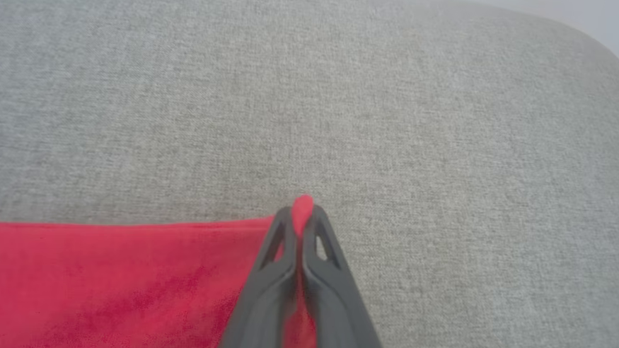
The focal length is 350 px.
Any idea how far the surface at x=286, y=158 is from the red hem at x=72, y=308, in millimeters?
94 mm
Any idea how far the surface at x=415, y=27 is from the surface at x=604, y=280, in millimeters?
170 mm
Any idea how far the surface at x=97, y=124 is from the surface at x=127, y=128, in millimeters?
11 mm
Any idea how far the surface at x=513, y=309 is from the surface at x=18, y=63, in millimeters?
231 mm
